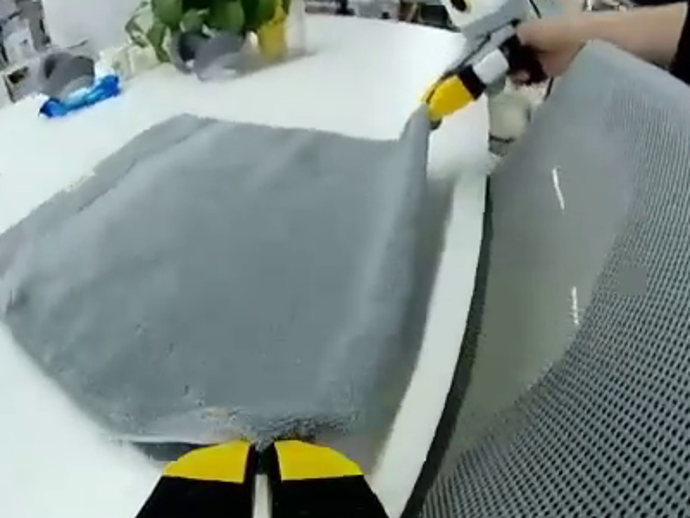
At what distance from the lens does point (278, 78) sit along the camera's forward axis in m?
0.577

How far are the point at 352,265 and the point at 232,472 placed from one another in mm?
174

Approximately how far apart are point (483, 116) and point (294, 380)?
0.505 metres

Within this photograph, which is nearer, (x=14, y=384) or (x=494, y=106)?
(x=14, y=384)

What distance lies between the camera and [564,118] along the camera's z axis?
26.3 centimetres

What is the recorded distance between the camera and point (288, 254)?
24.6cm

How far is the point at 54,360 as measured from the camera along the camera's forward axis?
162 millimetres

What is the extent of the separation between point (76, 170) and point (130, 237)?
18.8 centimetres

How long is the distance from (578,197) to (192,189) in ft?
1.002

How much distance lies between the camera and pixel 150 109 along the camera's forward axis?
1.542ft

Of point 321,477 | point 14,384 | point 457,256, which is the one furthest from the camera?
point 457,256

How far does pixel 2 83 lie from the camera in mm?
1458

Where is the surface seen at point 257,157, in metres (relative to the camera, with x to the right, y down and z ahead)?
(-0.083, -0.100, 0.342)

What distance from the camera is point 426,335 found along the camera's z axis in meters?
0.212

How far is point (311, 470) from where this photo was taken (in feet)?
0.275

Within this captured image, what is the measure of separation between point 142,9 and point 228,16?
0.250 meters

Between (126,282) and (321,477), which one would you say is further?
(126,282)

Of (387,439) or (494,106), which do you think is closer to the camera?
(387,439)

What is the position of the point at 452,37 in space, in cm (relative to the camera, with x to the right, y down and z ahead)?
(47.4, -87.7, 123.2)

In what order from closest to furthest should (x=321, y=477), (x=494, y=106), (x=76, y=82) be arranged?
(x=321, y=477), (x=76, y=82), (x=494, y=106)

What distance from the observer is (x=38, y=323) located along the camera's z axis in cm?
17.8

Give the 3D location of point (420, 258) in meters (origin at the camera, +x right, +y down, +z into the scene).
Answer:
(0.054, -0.001, 0.260)

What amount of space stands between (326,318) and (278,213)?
4.19 inches
